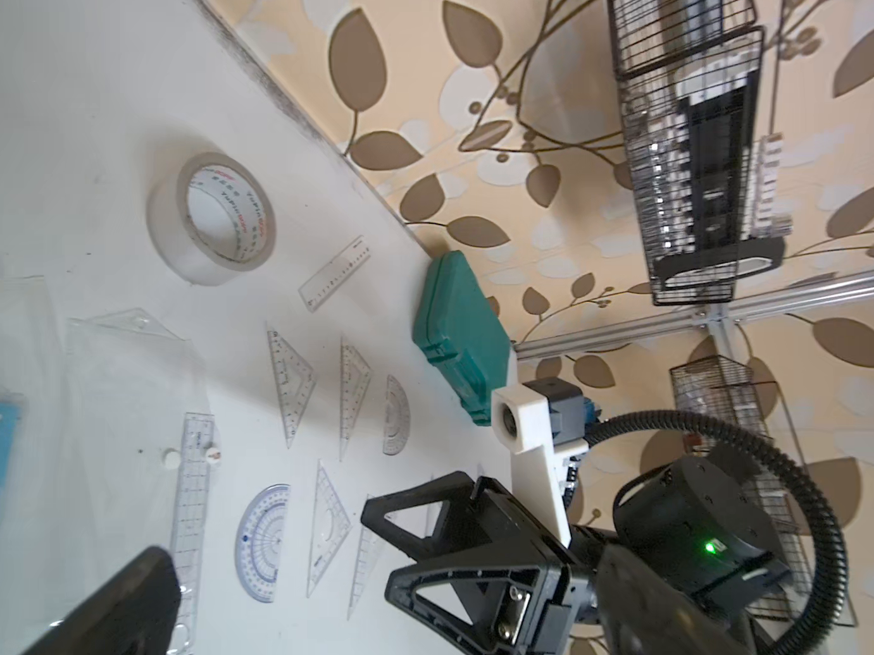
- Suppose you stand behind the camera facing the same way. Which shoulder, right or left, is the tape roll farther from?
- Right.
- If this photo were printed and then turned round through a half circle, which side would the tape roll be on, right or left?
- Right.
